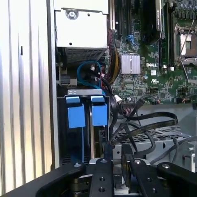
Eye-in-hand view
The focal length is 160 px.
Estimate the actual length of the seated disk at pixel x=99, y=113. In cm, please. 4 centimetres
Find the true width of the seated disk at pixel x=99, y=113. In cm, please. 2 centimetres
